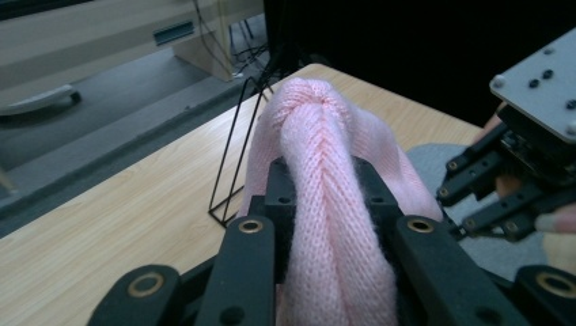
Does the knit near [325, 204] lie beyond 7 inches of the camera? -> no
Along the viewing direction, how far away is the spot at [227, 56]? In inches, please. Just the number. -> 66.4
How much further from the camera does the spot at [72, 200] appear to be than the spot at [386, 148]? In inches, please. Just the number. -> 11.6
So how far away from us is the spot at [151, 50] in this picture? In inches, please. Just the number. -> 53.4
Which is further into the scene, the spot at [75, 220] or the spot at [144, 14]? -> spot at [144, 14]
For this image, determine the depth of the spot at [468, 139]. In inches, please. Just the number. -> 21.5
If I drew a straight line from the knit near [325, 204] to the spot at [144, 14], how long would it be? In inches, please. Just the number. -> 58.3
